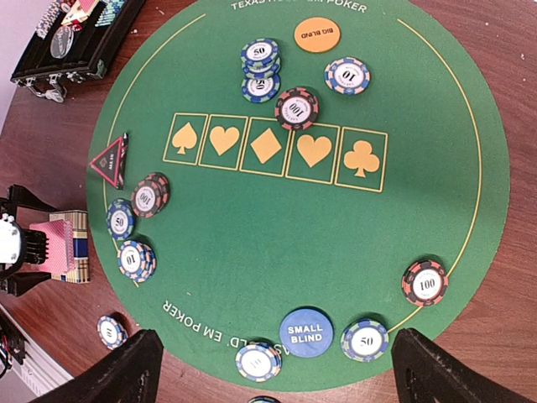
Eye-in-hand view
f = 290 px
For the red triangle marker @ x=109, y=159 to get to the blue disc @ x=305, y=332, it must be dragged across the image to the right.
The horizontal direction the red triangle marker @ x=109, y=159 must move in the image to reach the orange disc @ x=317, y=34 is right.
The way the orange disc @ x=317, y=34 must go, vertically in the frame, to land at the blue disc @ x=305, y=332 is down.
